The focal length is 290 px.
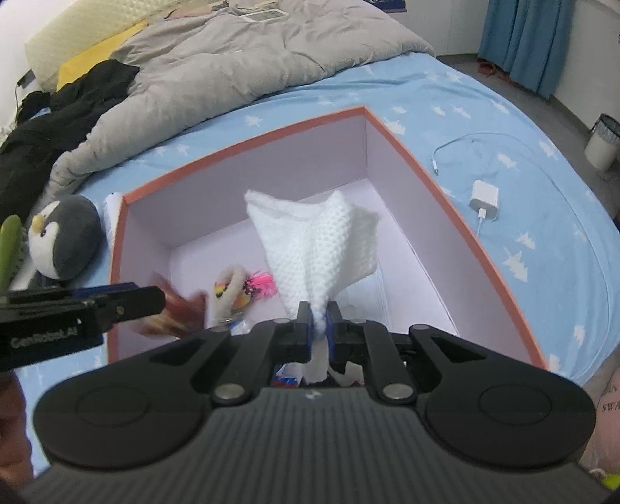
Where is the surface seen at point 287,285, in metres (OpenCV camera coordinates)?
(-0.014, 0.023, 0.143)

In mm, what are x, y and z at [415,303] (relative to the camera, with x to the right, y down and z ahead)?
(104, 66, 282)

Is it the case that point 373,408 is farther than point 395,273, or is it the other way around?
point 395,273

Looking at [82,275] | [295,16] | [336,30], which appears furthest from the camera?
[295,16]

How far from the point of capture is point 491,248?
11.95 inches

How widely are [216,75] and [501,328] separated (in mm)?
580

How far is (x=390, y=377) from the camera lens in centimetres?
6.2

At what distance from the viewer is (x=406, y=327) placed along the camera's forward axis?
27.1cm

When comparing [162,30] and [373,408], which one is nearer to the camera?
[373,408]

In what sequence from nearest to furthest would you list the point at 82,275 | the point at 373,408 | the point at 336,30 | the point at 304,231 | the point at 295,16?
the point at 373,408 < the point at 304,231 < the point at 82,275 < the point at 336,30 < the point at 295,16

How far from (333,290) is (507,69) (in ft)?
7.157

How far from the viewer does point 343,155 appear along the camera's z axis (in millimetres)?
340

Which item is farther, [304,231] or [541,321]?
[541,321]

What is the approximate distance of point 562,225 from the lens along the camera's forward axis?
0.304 meters

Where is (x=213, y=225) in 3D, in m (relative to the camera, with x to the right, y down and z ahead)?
(-0.134, -0.019, 0.363)

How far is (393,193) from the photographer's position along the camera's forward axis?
31.5 cm

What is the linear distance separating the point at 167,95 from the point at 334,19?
547mm

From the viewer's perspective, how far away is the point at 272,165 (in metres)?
0.322

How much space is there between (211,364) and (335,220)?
0.319 feet

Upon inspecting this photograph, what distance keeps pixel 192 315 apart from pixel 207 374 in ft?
0.766

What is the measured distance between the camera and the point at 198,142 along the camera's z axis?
0.479m

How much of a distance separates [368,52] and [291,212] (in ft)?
1.939

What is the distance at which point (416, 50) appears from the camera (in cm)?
61.3
